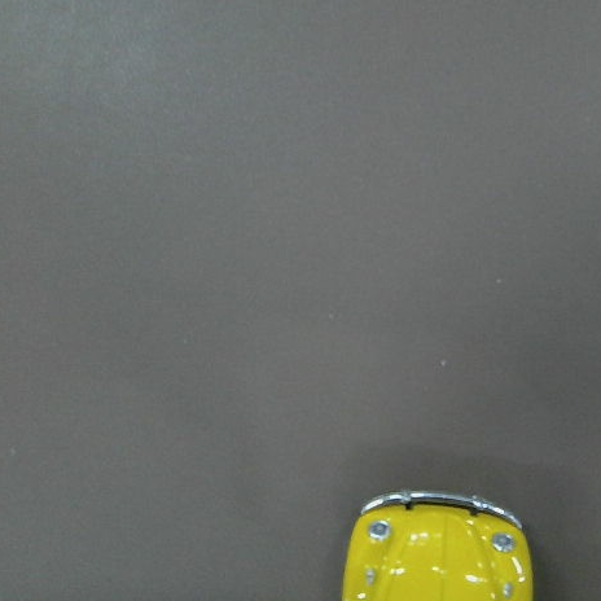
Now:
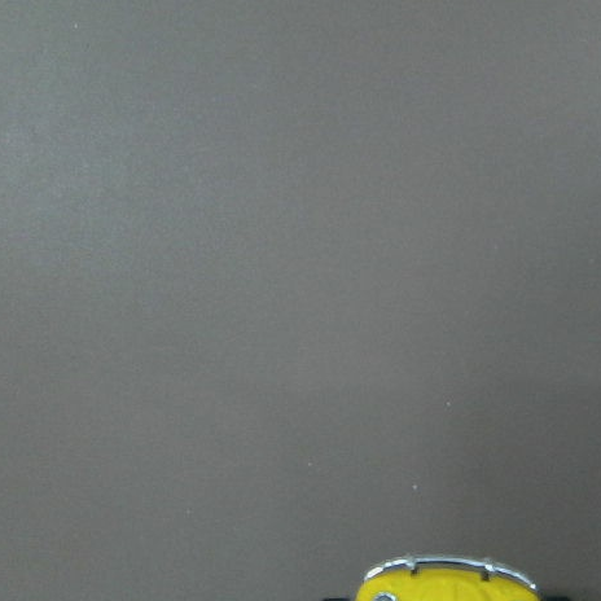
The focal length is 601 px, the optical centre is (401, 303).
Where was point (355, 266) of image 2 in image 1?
[424, 109]
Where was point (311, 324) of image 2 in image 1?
[361, 164]
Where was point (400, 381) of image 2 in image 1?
[449, 247]
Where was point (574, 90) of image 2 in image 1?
out of view
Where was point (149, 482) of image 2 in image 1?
[146, 301]
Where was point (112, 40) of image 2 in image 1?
out of view
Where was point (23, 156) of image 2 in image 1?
out of view
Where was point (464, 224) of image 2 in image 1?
[557, 88]
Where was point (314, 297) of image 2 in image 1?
[370, 134]
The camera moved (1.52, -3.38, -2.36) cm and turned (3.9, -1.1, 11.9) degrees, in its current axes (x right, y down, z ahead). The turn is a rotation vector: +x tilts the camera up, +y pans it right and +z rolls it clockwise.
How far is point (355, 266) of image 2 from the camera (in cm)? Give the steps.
Match in image 1: (424, 109)
Lens distortion: small
Without the rotation = (424, 109) rotated by (-3.9, 1.1, -11.9) degrees = (399, 151)
Shift in y = 151 − 266 = -115 px
Pixels from centre = 151 − 303 = -152 px
Depth = (focal length × move down − pixels from centre × move ahead) / shift = (601 × (-3.38) − (-152) × (-2.36)) / (-115) = (-2031.38 − 358.72) / (-115) = -2390.1 / (-115) = 20.8 cm
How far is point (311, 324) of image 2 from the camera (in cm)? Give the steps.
Match in image 1: (361, 164)
Lens distortion: small
Without the rotation = (361, 164) rotated by (-3.9, 1.1, -11.9) degrees = (350, 216)
Shift in y = 216 − 324 = -108 px
Pixels from centre = 216 − 303 = -87 px
Depth = (focal length × move down − pixels from centre × move ahead) / shift = (601 × (-3.38) − (-87) × (-2.36)) / (-108) = (-2031.38 − 205.32) / (-108) = -2236.7 / (-108) = 20.7 cm
